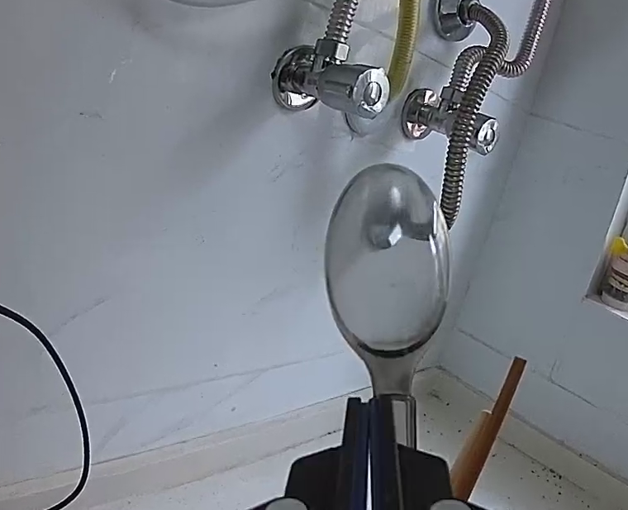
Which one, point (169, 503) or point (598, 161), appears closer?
point (169, 503)

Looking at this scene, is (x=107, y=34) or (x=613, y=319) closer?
(x=107, y=34)

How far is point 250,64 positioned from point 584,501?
577mm

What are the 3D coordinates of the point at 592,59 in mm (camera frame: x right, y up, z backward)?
(328, 246, -519)

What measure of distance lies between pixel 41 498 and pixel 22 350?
130 mm

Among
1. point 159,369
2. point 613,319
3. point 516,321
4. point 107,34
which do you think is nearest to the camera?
point 107,34

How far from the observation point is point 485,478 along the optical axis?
510 mm

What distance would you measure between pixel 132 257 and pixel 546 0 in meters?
0.415

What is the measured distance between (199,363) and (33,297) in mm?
154

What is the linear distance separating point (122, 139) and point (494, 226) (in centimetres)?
48.5

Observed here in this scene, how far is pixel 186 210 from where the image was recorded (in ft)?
1.099

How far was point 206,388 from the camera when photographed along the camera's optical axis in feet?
1.342

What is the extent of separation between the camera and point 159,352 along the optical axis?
36.5 cm

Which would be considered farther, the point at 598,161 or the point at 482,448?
the point at 598,161

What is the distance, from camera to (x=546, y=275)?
22.58 inches

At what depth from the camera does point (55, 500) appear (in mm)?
327

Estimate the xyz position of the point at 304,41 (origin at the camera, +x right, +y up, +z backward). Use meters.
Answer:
(-0.010, 0.151, -0.339)

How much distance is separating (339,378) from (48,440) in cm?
31.3

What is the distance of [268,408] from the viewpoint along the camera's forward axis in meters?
0.473

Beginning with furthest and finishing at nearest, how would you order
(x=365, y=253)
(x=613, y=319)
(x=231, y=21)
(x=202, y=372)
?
(x=613, y=319) → (x=202, y=372) → (x=231, y=21) → (x=365, y=253)

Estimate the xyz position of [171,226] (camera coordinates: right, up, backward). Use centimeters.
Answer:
(-9.6, 2.0, -33.2)

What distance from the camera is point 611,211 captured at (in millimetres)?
514

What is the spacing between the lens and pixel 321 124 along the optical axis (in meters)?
0.382
